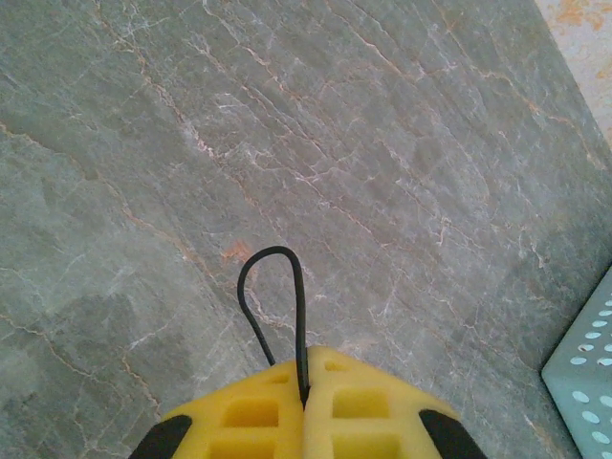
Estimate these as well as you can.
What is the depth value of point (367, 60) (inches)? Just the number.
9.7
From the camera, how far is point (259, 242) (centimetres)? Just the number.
18.1
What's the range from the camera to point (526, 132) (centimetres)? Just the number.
32.6
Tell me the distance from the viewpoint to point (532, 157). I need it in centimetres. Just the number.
32.1
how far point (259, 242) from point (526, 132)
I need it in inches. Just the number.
10.9
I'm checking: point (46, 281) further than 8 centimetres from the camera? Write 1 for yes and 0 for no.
1
